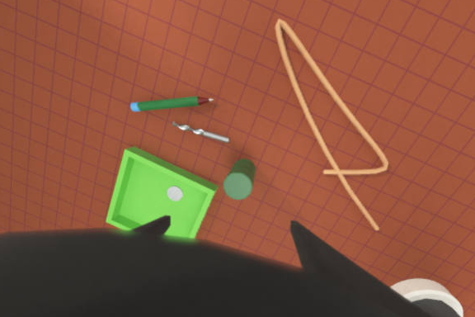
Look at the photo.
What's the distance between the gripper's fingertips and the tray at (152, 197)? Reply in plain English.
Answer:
Distance is 7.6 inches.
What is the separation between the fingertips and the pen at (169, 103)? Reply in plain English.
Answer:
That's about 6.6 inches.
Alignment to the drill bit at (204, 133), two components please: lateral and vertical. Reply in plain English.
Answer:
You'd go 1.7 inches left and 2.0 inches up.
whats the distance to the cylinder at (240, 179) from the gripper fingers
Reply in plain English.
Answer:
3.2 inches.
